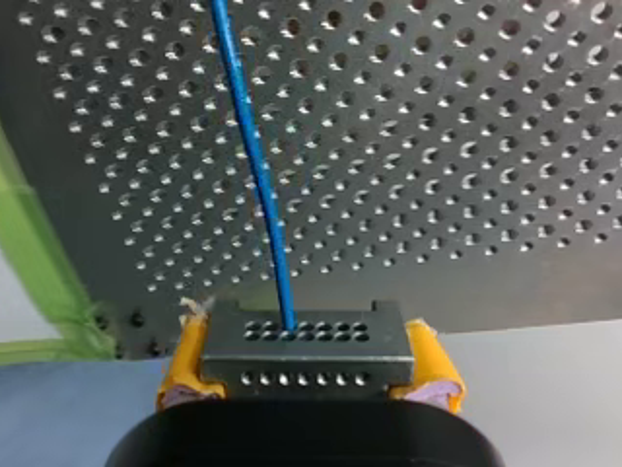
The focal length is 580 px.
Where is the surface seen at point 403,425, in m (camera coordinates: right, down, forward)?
(0.014, 0.030, 0.092)

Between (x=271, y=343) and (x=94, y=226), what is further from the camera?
(x=94, y=226)

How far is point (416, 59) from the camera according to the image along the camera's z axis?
0.951 ft

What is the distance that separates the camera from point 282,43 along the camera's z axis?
0.954 feet

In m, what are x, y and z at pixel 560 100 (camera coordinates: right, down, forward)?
(0.124, -0.066, 0.297)

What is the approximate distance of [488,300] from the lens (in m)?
0.375

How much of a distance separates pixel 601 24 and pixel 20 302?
397 mm

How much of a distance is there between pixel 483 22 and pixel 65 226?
269mm

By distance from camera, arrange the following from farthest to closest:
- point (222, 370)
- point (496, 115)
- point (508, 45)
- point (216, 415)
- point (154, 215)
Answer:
point (154, 215)
point (496, 115)
point (508, 45)
point (222, 370)
point (216, 415)

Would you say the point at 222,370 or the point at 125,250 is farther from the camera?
the point at 125,250

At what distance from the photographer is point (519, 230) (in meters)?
0.342

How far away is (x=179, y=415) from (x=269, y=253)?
275 millimetres

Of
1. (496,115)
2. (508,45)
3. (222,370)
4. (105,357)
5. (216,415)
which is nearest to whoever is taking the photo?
(216,415)

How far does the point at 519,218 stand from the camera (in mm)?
339

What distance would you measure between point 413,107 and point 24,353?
0.353 metres

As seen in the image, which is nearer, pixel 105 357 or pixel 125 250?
pixel 125 250

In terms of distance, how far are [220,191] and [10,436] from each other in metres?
0.395

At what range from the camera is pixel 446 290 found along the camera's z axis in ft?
1.224

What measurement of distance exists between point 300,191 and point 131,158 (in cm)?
9.9

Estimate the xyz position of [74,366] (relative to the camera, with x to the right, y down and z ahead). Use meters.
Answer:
(-0.215, 0.121, 0.527)

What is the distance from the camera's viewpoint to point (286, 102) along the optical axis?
0.308 meters

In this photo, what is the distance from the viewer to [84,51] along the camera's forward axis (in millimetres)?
302

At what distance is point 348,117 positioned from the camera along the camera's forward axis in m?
0.310
